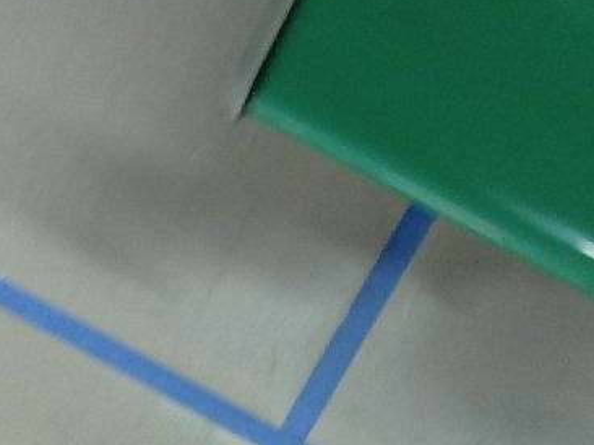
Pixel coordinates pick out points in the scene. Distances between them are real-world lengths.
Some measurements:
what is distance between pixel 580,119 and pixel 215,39 121 millimeters
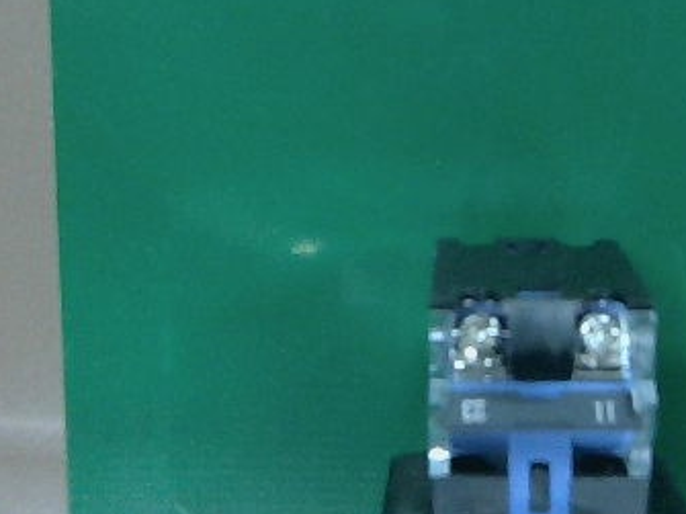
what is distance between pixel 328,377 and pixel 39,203 108 millimeters
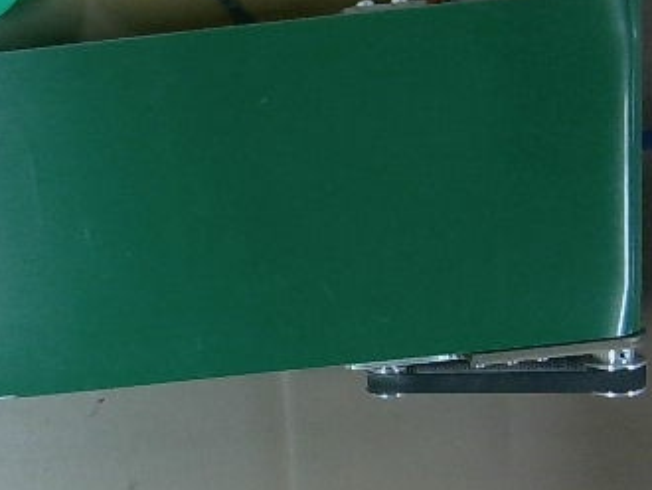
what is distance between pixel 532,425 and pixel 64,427 250 millimeters
